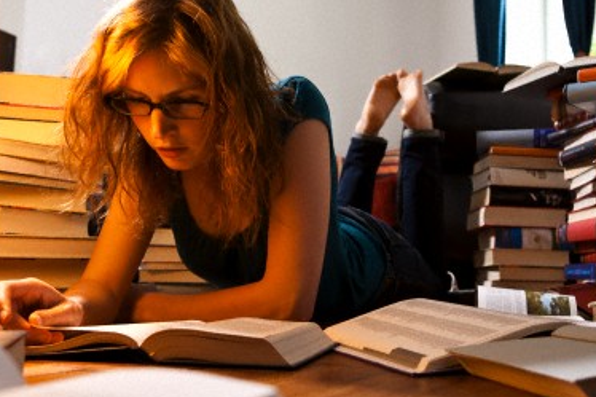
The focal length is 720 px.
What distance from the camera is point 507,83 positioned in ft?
6.85

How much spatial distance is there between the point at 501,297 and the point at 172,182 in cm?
67

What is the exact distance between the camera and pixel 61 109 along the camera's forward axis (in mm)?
1755

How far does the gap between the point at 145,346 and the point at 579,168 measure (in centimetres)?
128

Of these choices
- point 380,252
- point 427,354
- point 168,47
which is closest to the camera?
point 427,354

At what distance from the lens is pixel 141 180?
4.59 ft

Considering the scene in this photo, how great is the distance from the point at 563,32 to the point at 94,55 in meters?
2.95

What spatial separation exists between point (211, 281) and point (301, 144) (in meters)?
0.45

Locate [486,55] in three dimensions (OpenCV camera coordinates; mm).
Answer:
(969, -737, 3606)

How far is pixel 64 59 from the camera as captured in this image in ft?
14.2

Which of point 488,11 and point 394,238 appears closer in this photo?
point 394,238

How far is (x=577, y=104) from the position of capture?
4.04ft

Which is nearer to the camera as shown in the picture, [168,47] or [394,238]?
[168,47]

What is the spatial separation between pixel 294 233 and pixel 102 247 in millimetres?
395

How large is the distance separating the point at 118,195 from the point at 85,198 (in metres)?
0.11

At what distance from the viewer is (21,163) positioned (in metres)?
1.71

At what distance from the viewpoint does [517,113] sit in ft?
7.46

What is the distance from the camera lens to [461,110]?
230 cm

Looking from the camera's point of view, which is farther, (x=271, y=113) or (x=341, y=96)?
(x=341, y=96)

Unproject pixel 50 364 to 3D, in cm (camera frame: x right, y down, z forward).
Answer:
(-29, 19, 87)

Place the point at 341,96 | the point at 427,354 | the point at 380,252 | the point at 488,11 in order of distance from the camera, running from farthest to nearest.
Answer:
the point at 341,96
the point at 488,11
the point at 380,252
the point at 427,354

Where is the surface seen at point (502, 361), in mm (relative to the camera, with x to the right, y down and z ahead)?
(192, 153, 653)

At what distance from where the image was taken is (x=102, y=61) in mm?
1214
